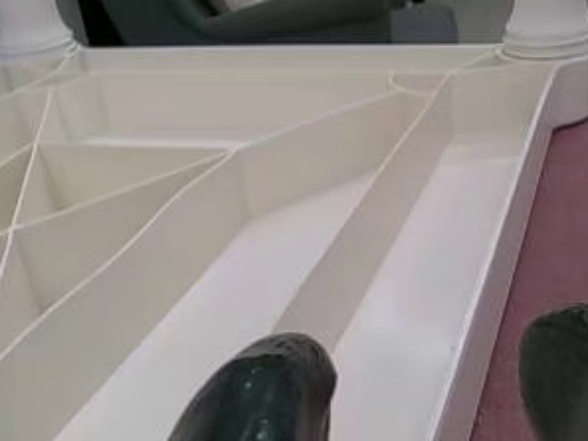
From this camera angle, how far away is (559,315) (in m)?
0.093

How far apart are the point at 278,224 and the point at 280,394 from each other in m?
0.255

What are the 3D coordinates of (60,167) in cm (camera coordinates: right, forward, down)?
(-10.3, 37.3, -2.3)

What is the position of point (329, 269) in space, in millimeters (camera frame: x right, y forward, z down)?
(11, 238, 15)

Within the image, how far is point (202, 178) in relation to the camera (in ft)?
0.979

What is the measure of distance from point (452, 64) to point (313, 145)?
11.4 cm

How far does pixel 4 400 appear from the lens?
0.206 meters

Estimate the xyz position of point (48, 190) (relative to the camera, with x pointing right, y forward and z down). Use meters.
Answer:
(-0.109, 0.374, -0.012)

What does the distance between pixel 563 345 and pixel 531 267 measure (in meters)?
0.209

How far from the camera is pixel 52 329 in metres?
0.223

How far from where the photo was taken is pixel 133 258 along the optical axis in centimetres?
25.7

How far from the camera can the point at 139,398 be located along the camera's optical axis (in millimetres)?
236

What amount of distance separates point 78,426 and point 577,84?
11.63 inches

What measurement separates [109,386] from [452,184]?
184mm

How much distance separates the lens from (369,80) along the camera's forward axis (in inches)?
16.42

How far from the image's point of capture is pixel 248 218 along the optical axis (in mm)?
334

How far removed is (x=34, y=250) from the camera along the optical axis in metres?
0.280
